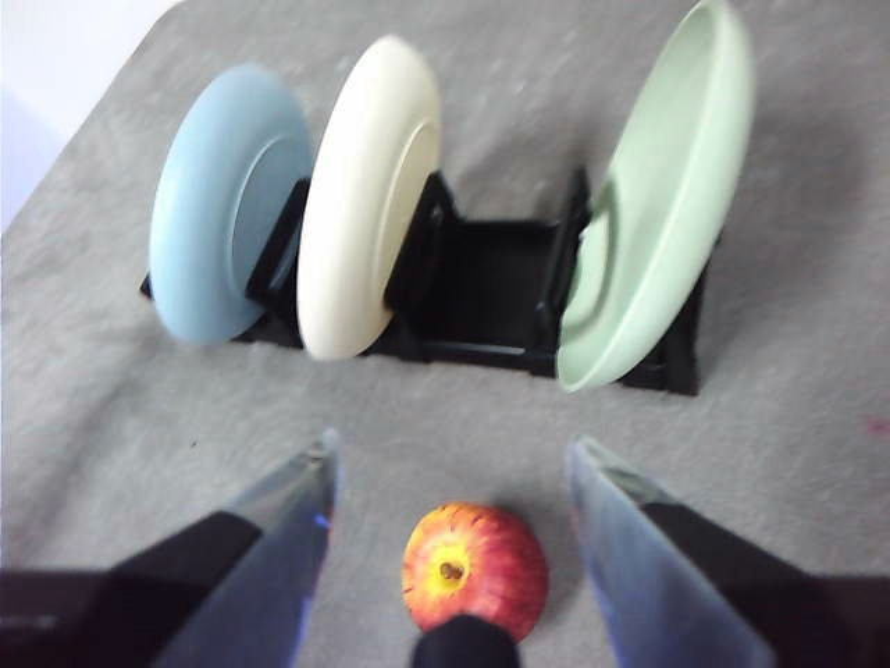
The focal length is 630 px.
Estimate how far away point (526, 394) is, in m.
0.401
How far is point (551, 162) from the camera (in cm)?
49.1
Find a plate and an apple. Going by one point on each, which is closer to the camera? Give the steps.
Plate: at (239, 153), depth ≈ 38.3 cm
Apple: at (474, 562), depth ≈ 30.0 cm
Compare the depths: 30.0 < 38.3
Closer to the camera: apple
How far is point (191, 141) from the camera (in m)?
0.354
